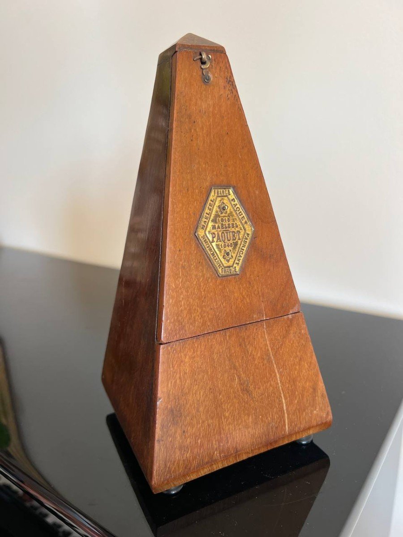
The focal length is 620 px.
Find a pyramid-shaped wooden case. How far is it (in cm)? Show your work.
Pixel: (206, 288)
Opposite edges: (190, 34), (215, 469)
Span in the image = √((215 - 190)² + (469 - 34)²) = 436 px
True span ≈ 21.2 cm
Depth = focal length · true span / span in the image = 620 · 21.2 / 436 = 30.1 cm
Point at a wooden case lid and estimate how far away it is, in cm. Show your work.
Pixel: (187, 195)
Opposite edges: (199, 38), (223, 328)
Span in the image = √((223 - 199)² + (328 - 38)²) = 291 px
True span ≈ 13.9 cm
Depth = focal length · true span / span in the image = 620 · 13.9 / 291 = 29.6 cm
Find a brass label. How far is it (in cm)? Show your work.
Pixel: (224, 230)
Opposite edges: (220, 186), (228, 275)
Span in the image = √((228 - 220)² + (275 - 186)²) = 89 px
True span ≈ 4.4 cm
Depth = focal length · true span / span in the image = 620 · 4.4 / 89 = 30.7 cm
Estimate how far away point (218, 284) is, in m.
0.30
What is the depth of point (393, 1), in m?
0.41
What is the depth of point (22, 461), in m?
0.33
